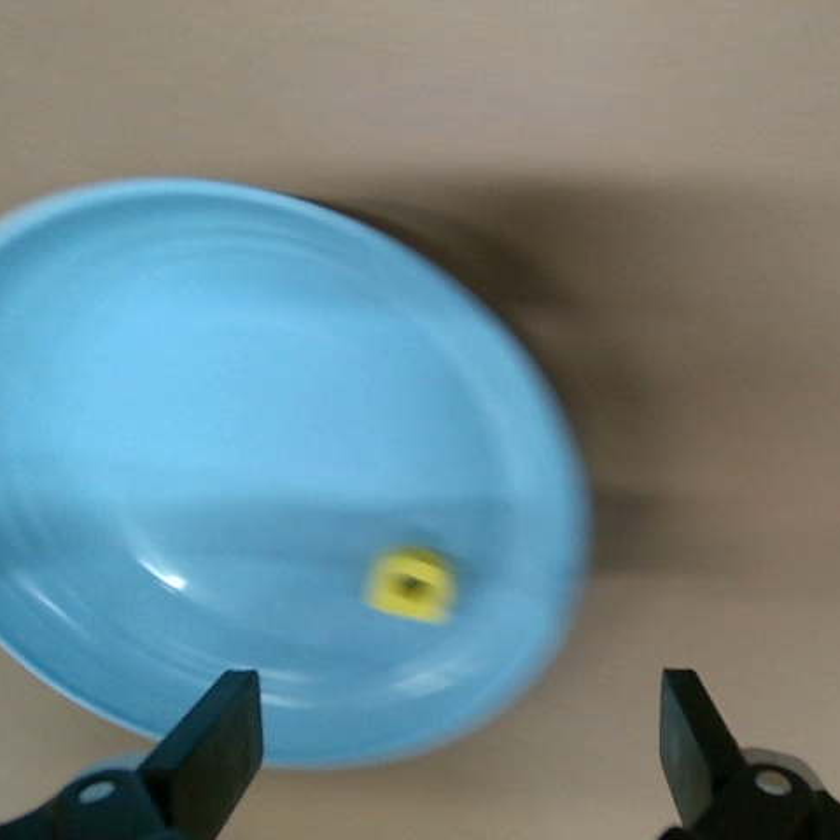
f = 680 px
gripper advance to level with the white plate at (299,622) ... no white plate in this image
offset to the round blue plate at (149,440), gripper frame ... left by 4.0 inches; up by 2.1 inches; forward by 2.0 inches
